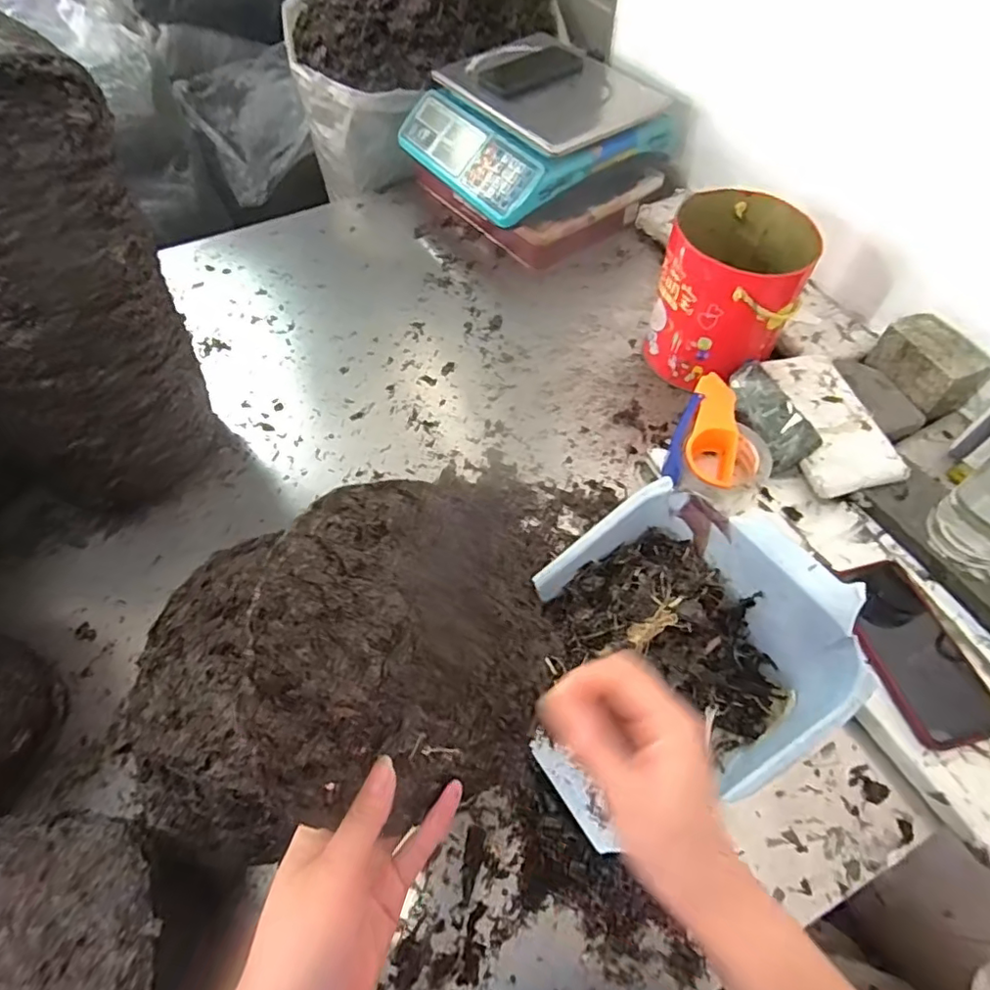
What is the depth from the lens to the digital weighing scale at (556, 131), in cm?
91.9
